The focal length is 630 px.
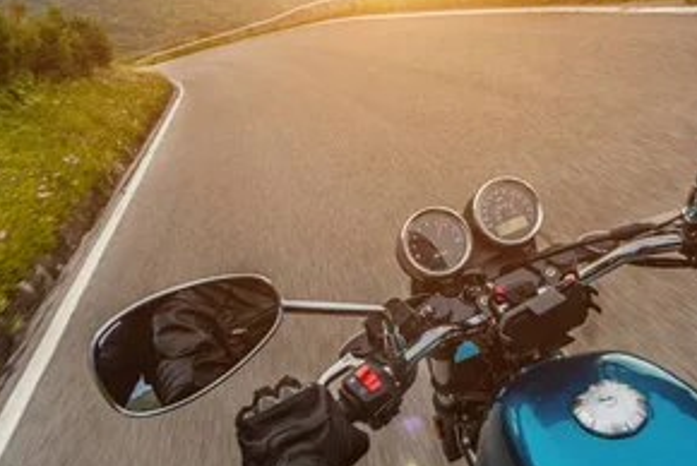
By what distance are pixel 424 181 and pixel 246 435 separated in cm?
371

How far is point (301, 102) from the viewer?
8.98 m

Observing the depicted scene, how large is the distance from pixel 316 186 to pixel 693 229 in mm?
4022

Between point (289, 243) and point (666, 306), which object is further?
point (289, 243)

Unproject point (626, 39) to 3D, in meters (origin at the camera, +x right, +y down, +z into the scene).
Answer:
(2.95, -2.06, 6.58)

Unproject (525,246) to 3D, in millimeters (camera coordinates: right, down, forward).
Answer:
(441, 31, 1553)

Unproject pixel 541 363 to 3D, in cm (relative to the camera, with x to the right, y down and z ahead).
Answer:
(44, 29, 141)

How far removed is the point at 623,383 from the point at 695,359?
144 centimetres

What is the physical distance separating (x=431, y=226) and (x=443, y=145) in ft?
12.6

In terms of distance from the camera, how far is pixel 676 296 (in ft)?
9.25

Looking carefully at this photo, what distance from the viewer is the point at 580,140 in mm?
4614

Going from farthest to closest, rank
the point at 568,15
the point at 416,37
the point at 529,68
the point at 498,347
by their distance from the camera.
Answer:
the point at 416,37 > the point at 568,15 > the point at 529,68 > the point at 498,347

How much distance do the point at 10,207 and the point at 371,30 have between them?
37.9ft

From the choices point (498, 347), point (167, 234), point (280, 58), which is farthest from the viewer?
point (280, 58)

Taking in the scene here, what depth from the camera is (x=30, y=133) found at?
9.11 meters

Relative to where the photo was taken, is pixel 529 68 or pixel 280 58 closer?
pixel 529 68

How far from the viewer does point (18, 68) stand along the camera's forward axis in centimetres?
1266

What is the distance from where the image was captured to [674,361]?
8.09 ft

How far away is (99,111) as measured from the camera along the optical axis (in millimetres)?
11112

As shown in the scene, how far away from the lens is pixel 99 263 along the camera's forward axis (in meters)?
5.10

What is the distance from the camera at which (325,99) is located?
8.59 m

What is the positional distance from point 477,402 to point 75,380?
264 cm

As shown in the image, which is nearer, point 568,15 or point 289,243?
point 289,243
